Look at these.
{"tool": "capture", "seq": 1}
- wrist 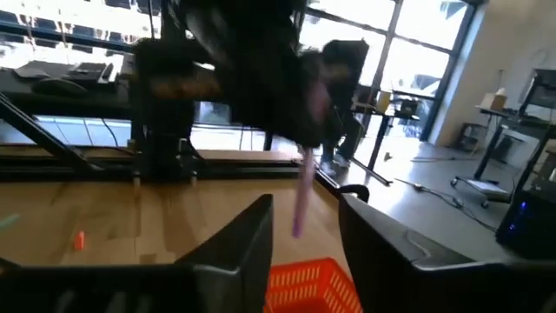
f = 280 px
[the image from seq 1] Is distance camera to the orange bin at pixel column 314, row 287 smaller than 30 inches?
Yes.
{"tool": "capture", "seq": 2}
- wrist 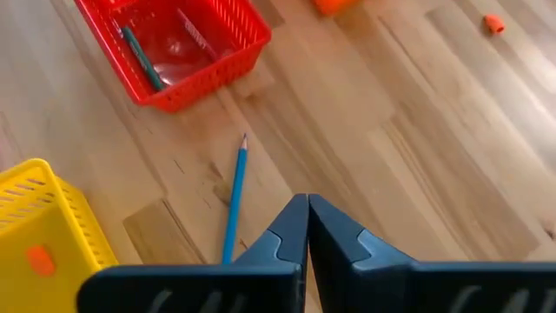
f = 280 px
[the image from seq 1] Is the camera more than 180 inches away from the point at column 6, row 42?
No.
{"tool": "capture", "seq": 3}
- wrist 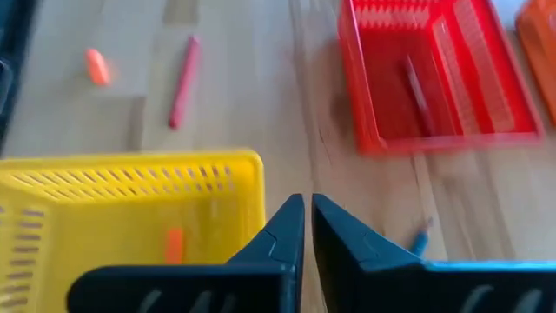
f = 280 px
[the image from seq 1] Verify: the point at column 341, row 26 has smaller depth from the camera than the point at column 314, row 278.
No.
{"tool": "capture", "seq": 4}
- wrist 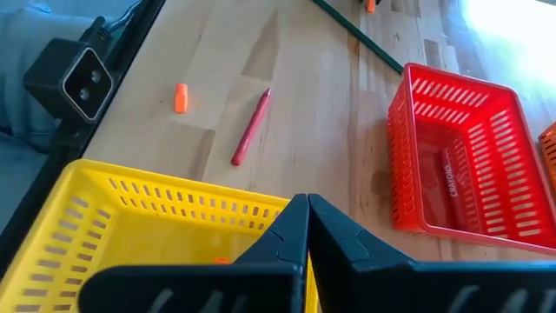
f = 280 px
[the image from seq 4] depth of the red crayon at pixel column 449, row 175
Estimated at 10.6 inches.
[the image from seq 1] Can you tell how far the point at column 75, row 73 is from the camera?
I'd say 35.7 inches.
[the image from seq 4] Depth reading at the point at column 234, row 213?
The point at column 234, row 213 sits about 7.5 inches away.
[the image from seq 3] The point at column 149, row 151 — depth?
8.1 inches, roughly.
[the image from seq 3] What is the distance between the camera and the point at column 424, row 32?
It's roughly 10.2 inches from the lens.
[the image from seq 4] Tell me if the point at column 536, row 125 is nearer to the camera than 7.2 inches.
No.
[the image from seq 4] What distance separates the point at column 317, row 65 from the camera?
Somewhere near 12.1 inches.
